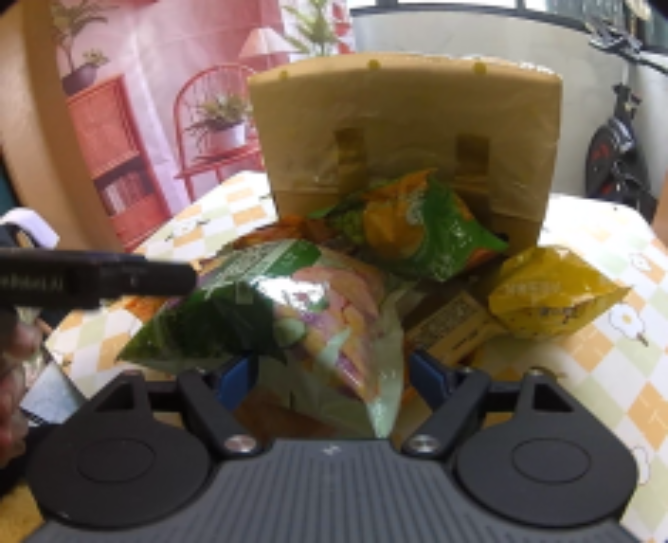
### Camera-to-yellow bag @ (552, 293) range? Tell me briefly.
I'd say 17.9 cm.

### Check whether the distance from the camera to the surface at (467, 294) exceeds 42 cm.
Nope

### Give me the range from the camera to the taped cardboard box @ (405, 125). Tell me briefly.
Approximately 24.0 cm.

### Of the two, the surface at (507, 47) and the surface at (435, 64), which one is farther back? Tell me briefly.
It's the surface at (507, 47).

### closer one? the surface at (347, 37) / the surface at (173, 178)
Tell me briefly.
Pretty sure it's the surface at (173, 178).

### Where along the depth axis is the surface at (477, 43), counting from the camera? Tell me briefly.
It's about 113.2 cm away.

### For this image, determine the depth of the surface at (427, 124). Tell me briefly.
Around 23.0 cm.

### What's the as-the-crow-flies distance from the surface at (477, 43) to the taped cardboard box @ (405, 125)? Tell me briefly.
Best guess: 150.9 cm.

